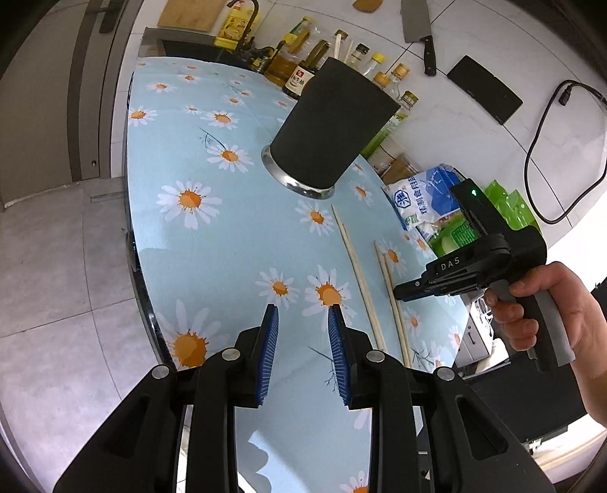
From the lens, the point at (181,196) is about 191 mm away.
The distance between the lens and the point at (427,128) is 429 mm.
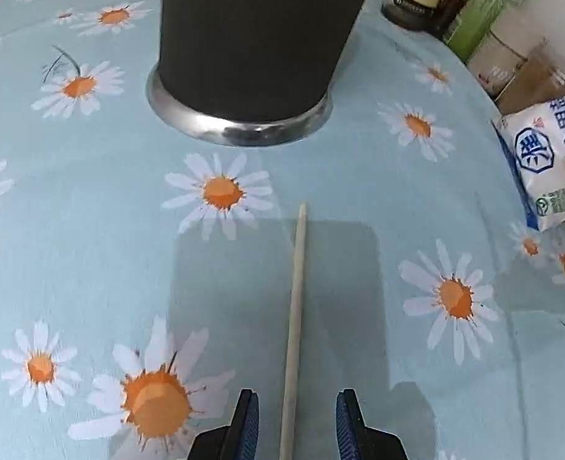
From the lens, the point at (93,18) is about 265 mm away.
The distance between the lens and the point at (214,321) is 152 mm.
